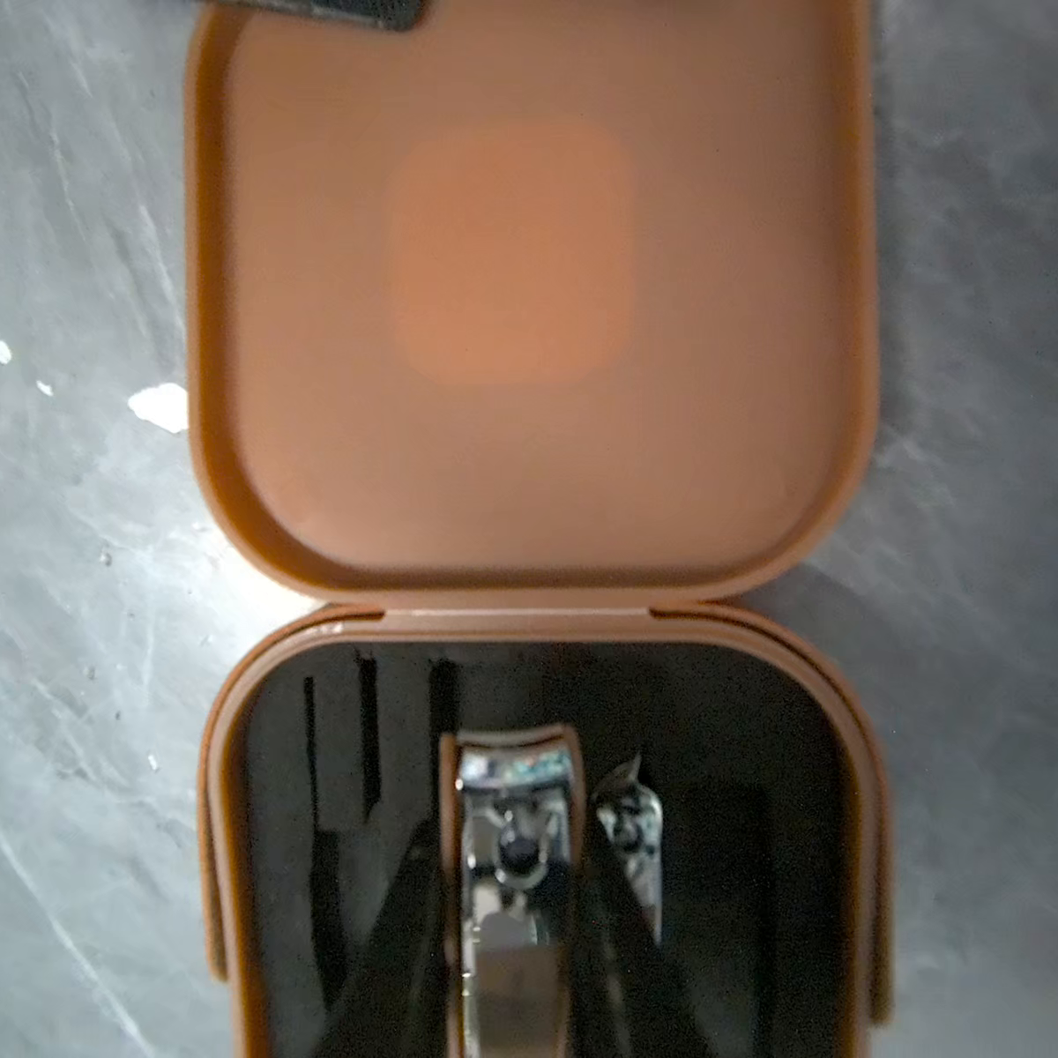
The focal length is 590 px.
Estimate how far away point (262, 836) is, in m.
0.11
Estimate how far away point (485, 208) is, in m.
0.10
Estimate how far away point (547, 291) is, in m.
0.10
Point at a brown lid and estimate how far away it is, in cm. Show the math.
Location: (532, 255)
Endpoints: (191, 307), (874, 298)
Apparent size = sqrt((874 - 191)^2 + (307 - 298)^2) = 683 px
Physical size: about 11.4 cm
Depth = focal length * physical size / apparent size = 590 * 11.4 / 683 = 9.8 cm
